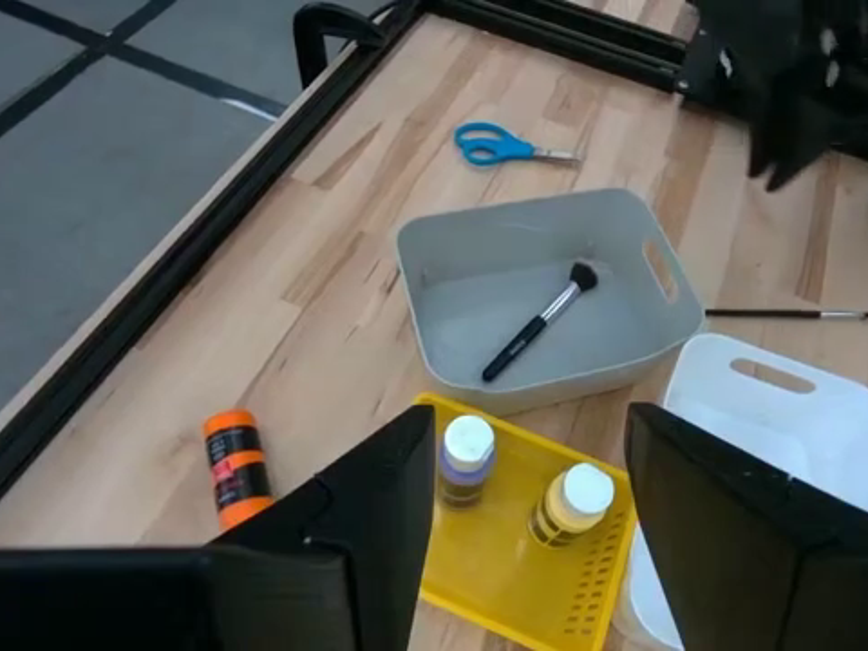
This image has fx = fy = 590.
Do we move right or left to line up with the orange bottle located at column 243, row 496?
Left.
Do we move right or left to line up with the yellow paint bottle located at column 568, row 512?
Right.
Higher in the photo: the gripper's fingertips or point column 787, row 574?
The gripper's fingertips.
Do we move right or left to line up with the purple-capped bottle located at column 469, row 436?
Left.
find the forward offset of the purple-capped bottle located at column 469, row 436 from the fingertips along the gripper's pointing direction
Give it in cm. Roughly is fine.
18 cm.
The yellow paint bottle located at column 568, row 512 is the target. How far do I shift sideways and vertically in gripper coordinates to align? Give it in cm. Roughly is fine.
Right: 3 cm; down: 14 cm.
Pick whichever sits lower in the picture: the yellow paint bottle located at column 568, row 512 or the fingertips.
The yellow paint bottle located at column 568, row 512.
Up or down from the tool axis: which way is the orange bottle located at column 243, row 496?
Down.
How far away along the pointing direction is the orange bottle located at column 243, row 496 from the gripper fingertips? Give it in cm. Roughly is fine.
21 cm.
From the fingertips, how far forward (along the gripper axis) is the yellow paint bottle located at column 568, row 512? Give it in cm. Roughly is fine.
16 cm.
